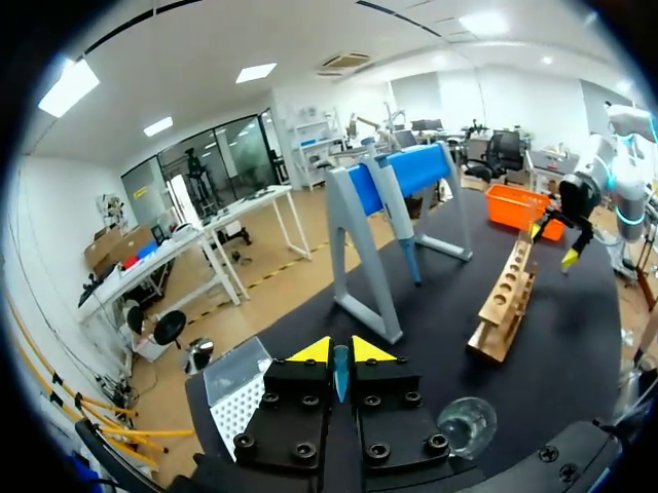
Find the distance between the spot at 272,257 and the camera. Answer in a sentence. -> It's roughly 235 cm from the lens.
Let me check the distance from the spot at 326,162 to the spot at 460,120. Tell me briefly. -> Around 350 cm.
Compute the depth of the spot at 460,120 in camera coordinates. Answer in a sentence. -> It's roughly 396 cm from the lens.
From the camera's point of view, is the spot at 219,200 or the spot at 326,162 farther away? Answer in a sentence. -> The spot at 326,162 is farther.
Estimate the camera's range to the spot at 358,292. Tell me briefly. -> Estimated at 47 cm.
